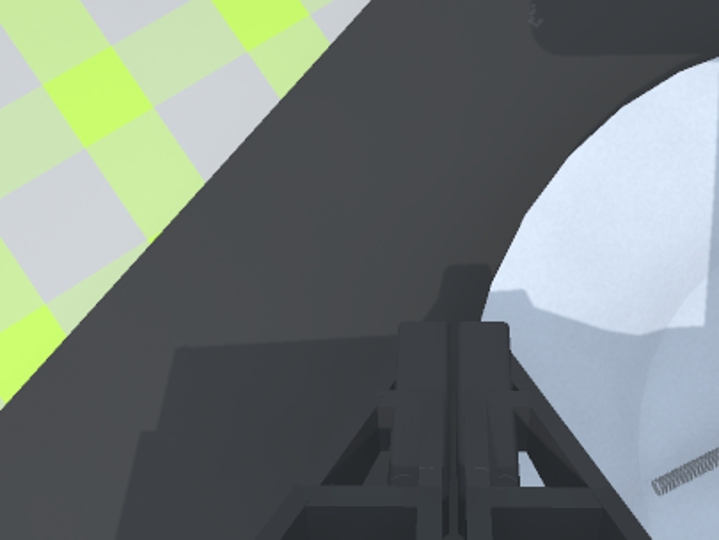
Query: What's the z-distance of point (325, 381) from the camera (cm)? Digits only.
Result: 15.9
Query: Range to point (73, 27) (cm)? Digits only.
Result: 16.5
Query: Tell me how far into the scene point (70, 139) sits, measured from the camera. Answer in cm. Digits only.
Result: 16.2
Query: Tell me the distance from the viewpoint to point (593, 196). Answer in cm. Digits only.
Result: 15.3
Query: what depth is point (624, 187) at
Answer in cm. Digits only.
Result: 15.5
